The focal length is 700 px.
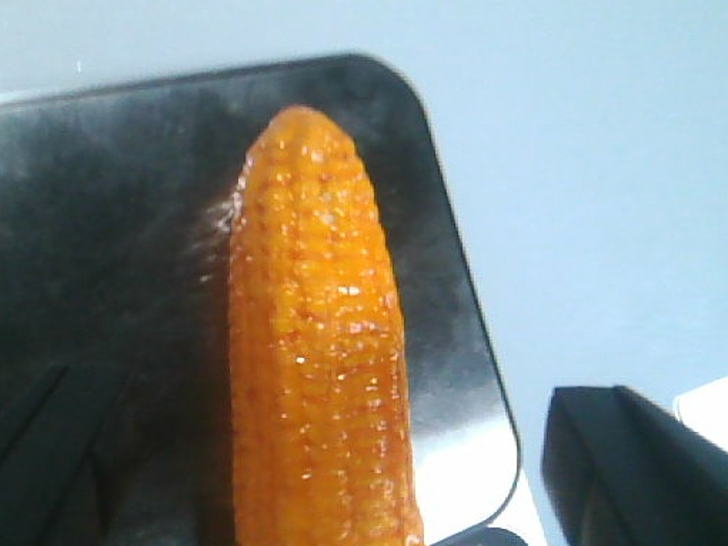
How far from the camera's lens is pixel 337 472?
0.484 ft

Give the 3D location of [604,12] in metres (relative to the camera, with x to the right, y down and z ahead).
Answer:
(0.101, -0.110, 0.297)

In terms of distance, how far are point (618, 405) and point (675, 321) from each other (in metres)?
0.207

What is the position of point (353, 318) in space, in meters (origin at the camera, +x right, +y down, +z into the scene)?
(-0.002, 0.010, 0.153)

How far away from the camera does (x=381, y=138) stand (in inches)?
8.15

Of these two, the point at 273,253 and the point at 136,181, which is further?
the point at 136,181

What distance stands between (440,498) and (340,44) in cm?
15.6

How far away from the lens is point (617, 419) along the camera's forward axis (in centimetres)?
9.8

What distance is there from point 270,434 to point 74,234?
7.1cm

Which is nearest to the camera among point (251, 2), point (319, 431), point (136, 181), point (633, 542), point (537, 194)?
point (633, 542)

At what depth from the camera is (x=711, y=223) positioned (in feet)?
0.992

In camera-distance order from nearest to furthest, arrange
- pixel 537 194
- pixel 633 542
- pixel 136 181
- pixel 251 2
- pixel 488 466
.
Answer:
pixel 633 542, pixel 136 181, pixel 488 466, pixel 251 2, pixel 537 194

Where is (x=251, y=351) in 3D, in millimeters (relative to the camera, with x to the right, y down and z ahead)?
(-25, 17, 155)

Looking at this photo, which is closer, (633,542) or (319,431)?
(633,542)

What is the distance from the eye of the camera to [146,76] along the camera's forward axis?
0.222 metres

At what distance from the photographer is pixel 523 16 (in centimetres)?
28.1

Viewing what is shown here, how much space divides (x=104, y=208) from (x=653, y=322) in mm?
213

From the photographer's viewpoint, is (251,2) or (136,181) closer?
(136,181)

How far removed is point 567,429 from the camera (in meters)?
0.099

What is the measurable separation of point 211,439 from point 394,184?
88 millimetres

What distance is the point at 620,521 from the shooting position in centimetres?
8.1

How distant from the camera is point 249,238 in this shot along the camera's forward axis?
0.158 metres
